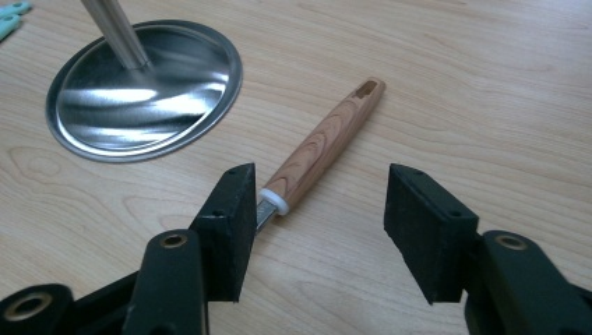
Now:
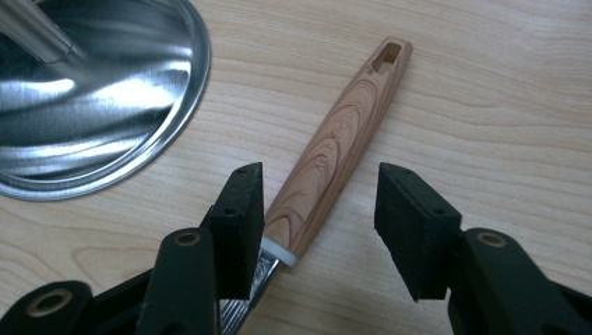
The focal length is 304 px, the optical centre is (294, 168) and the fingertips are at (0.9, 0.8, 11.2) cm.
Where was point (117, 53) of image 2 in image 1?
[172, 75]
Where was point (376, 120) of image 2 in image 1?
[354, 128]
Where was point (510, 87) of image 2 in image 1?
[454, 119]
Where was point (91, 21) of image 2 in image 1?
[160, 51]
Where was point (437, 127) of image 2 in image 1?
[399, 140]
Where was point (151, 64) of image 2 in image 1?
[195, 84]
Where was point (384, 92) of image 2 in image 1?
[361, 111]
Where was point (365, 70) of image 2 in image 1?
[350, 95]
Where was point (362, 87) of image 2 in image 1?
[346, 105]
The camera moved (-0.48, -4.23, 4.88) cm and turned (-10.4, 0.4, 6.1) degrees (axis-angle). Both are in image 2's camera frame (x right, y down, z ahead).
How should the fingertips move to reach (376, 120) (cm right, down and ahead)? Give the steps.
In image 1: (354, 128)
Lens distortion: small
With the camera's turn undone = (354, 128) rotated by (10.4, -0.4, -6.1) degrees = (347, 64)
Parallax in y = 64 - 120 = -56 px
Pixels from centre = 64 - 168 = -104 px
Depth = (focal length · move down - pixels from centre · move ahead) / parallax = (304 · (-4.23) - (-104) · 4.88) / (-56) = (-1285.92 - (-507.52)) / (-56) = -778.4 / (-56) = 13.9 cm
Right of the camera = (x - centre x) · depth / focal length = (376 - 294) · 13.9 / 304 = 3.7 cm
Down from the camera = (y - centre y) · depth / focal length = (120 - 168) · 13.9 / 304 = -2.2 cm
From the fingertips = (right, down, depth) - fingertips = (3.7, -2.2, 13.9) - (0.9, 0.8, 11.2) = (2.8, -3.0, 2.7) cm
Would closing now pinch that exact spot? no
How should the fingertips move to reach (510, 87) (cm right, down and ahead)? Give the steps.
In image 1: (454, 119)
Lens distortion: small
With the camera's turn undone = (454, 119) rotated by (10.4, -0.4, -6.1) degrees = (450, 43)
Parallax in x = 450 - 510 = -60 px
Pixels from centre = 450 - 294 = 156 px
Depth = (focal length · move right - pixels from centre · move ahead) / parallax = (304 · (-0.48) - 156 · 4.88) / (-60) = (-145.92 - 761.28) / (-60) = -907.2 / (-60) = 15.1 cm
Right of the camera = (x - centre x) · depth / focal length = (510 - 294) · 15.1 / 304 = 10.7 cm
Down from the camera = (y - centre y) · depth / focal length = (87 - 168) · 15.1 / 304 = -4.0 cm
From the fingertips = (right, down, depth) - fingertips = (10.7, -4.0, 15.1) - (0.9, 0.8, 11.2) = (9.8, -4.8, 3.9) cm
Would closing now pinch that exact spot? no
